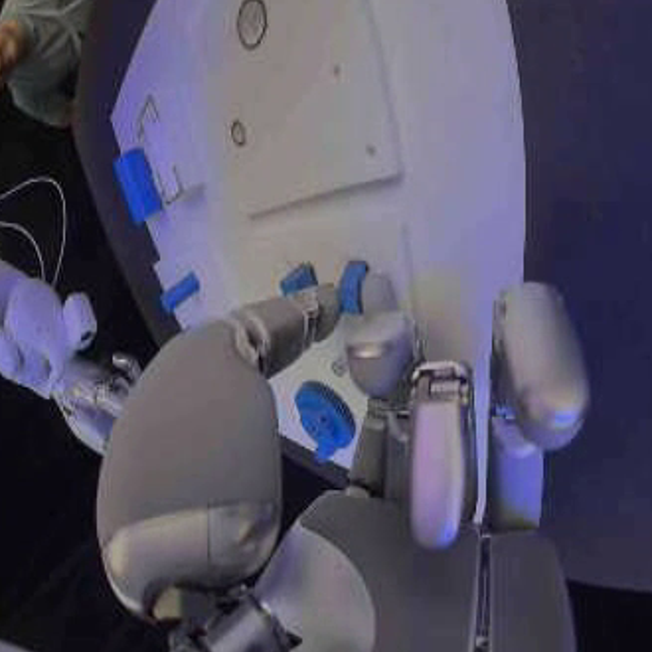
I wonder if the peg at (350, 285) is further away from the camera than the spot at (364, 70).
yes
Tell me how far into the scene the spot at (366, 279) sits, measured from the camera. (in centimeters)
about 12.7cm
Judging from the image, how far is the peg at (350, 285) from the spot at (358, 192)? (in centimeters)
about 3.7cm
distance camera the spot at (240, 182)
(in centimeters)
about 15.6cm
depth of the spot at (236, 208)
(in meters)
about 0.177m
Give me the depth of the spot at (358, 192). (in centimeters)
about 12.3cm
